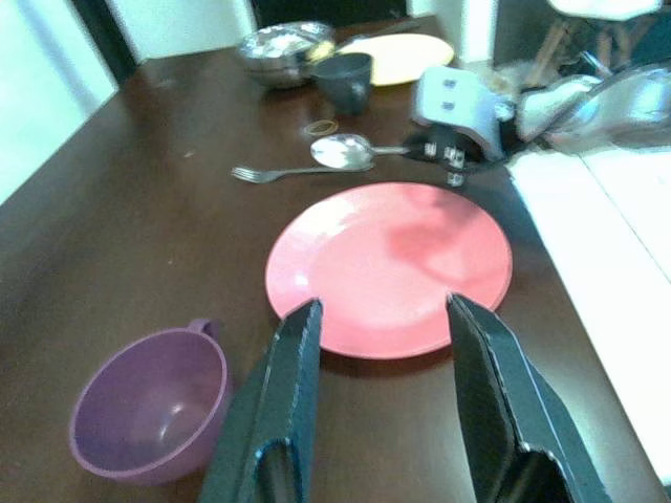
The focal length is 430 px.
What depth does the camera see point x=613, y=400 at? 0.289 m
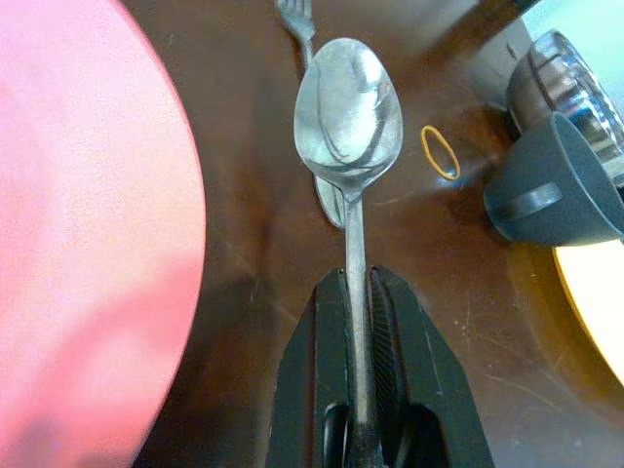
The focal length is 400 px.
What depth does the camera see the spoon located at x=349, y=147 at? 0.129 m
